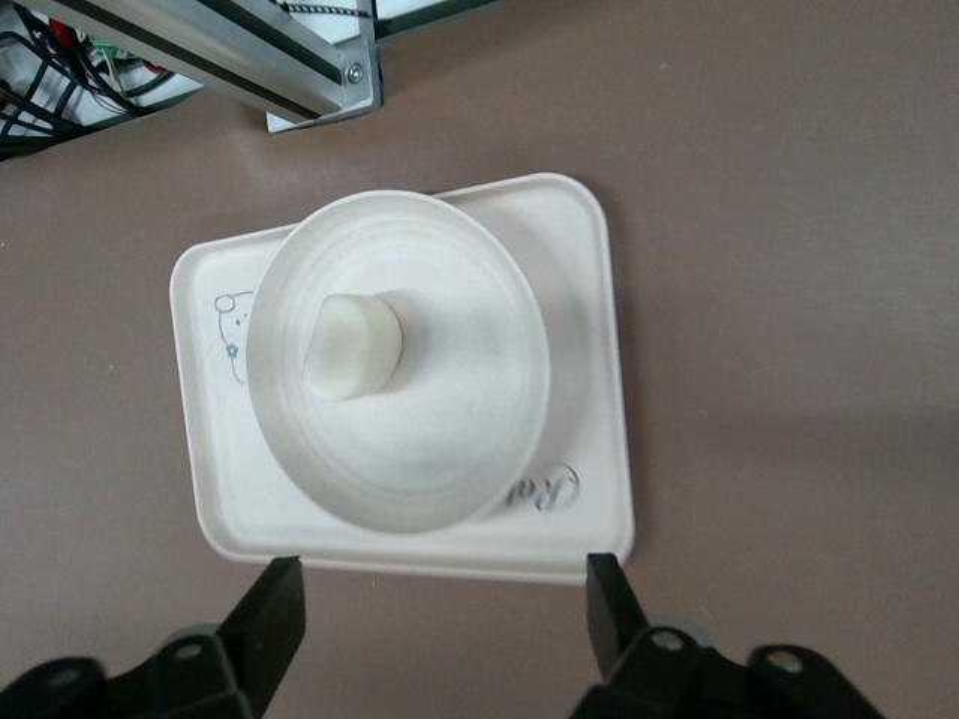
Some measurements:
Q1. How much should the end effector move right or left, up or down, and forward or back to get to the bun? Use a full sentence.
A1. It's 2.2 inches to the left, 2.0 inches up and 6.2 inches forward.

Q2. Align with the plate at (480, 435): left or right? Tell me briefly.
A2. From what I can see, right.

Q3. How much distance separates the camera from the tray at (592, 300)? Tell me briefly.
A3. Depth: 12.1 inches.

